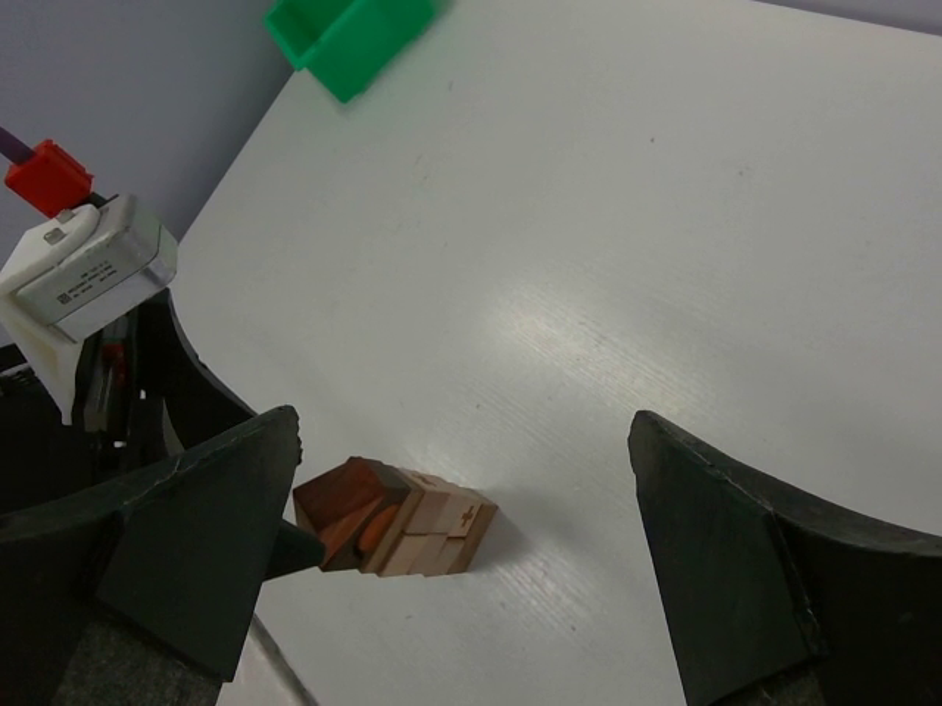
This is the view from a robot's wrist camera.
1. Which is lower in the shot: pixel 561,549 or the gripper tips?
pixel 561,549
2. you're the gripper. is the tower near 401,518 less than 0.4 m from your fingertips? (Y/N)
Y
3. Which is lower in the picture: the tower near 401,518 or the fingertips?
the tower near 401,518
